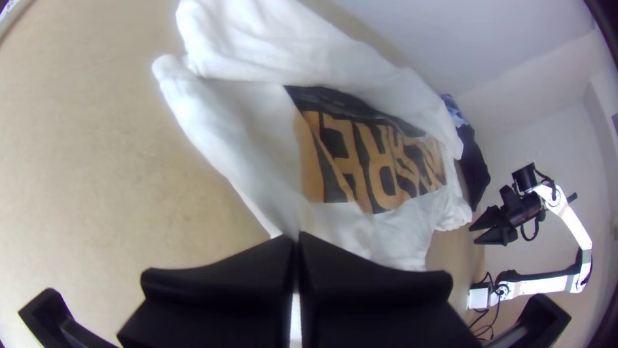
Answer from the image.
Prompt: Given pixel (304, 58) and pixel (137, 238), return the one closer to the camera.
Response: pixel (137, 238)

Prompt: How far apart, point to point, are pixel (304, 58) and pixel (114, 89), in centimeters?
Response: 16.3 centimeters

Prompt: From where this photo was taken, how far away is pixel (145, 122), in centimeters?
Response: 12.5 centimeters

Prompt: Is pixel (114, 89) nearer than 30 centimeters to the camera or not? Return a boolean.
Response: true

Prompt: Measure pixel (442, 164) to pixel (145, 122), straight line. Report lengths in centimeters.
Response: 47.1 centimeters

